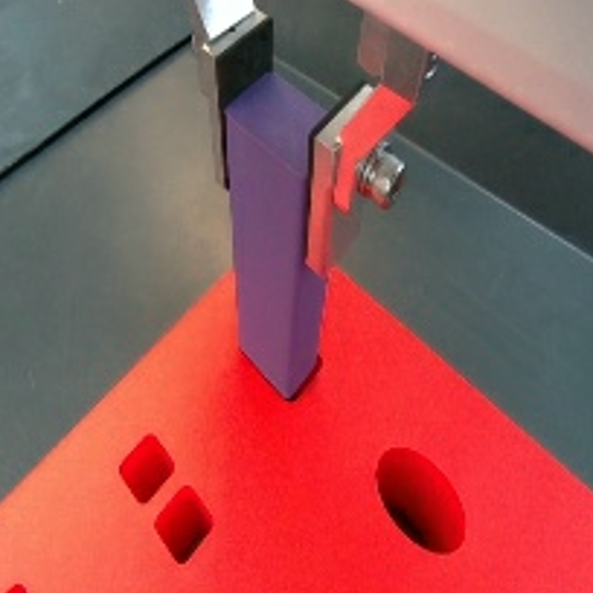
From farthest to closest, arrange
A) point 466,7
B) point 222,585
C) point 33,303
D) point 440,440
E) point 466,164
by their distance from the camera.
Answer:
point 466,164 > point 33,303 > point 440,440 > point 222,585 > point 466,7

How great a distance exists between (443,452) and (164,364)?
0.412 ft

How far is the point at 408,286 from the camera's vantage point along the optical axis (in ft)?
0.971

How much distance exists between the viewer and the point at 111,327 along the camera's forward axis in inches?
10.86

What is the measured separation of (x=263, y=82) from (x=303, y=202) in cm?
3.2

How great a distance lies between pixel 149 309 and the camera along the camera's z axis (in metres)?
0.282

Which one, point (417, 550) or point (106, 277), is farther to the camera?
point (106, 277)

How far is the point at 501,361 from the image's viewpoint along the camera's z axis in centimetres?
27.2

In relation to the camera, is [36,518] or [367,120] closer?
[367,120]

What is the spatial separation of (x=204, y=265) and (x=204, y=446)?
0.129m

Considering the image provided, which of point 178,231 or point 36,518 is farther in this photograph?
point 178,231

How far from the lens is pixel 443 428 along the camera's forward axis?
19.7cm

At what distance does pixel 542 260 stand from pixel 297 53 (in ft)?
0.768

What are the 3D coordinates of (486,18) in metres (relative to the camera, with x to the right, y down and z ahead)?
(0.028, -0.030, 0.068)

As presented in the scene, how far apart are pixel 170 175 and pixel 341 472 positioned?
22.9 cm

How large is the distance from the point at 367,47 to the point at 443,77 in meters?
0.244

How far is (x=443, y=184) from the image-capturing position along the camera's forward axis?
340 mm

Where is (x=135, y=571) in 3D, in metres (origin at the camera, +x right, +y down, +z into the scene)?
(-0.061, 0.078, 0.166)

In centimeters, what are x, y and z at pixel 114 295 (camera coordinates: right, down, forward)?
(-11.9, -0.1, 28.7)

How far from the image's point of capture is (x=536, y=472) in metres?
0.190

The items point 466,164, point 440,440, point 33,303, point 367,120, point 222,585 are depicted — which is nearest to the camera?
point 367,120

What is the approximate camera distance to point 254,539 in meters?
0.173

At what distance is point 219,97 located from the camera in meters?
0.129
